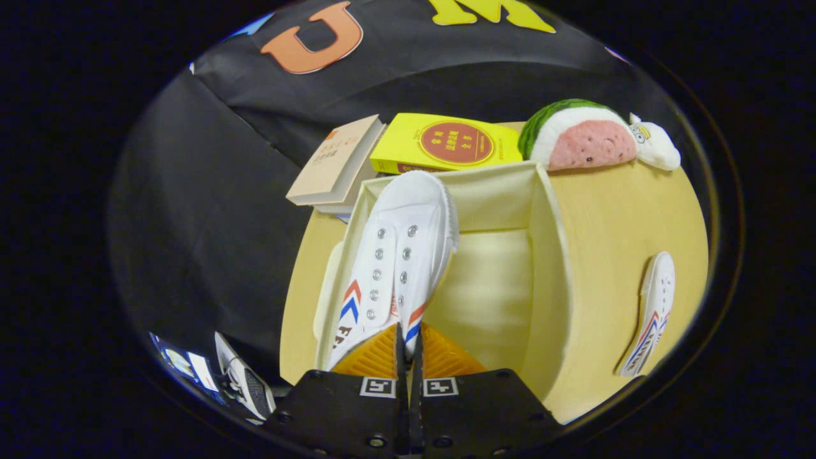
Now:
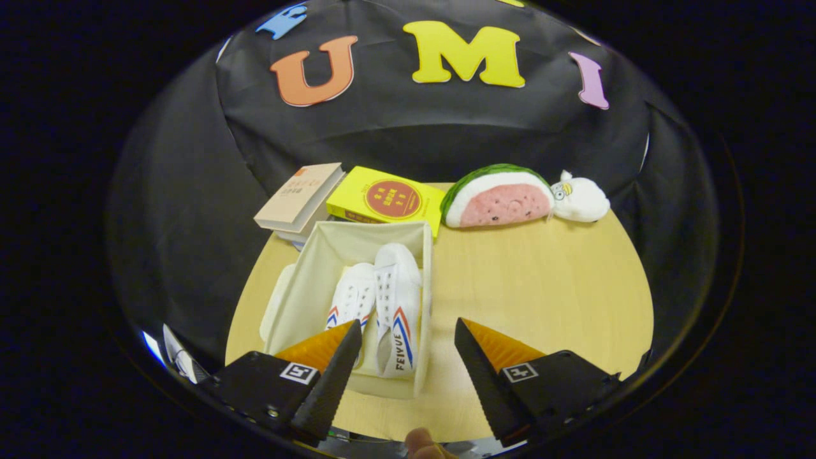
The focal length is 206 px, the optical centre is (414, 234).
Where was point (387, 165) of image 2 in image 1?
[436, 109]
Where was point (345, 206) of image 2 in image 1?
[396, 158]
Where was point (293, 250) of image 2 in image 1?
[339, 224]
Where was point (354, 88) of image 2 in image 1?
[368, 41]
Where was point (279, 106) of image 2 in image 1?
[286, 78]
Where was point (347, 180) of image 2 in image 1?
[391, 130]
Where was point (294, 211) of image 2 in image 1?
[332, 176]
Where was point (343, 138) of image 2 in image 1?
[372, 91]
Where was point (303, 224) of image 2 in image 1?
[345, 190]
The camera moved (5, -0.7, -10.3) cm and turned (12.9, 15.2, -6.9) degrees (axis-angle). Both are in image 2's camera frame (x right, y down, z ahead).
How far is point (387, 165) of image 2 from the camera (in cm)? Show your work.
Match in image 1: (436, 109)
Lens distortion: too large to triangulate
Depth by eye ≈ 65.3 cm
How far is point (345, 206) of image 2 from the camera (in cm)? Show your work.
Match in image 1: (396, 158)
Lens distortion: too large to triangulate
Depth by eye ≈ 41.7 cm
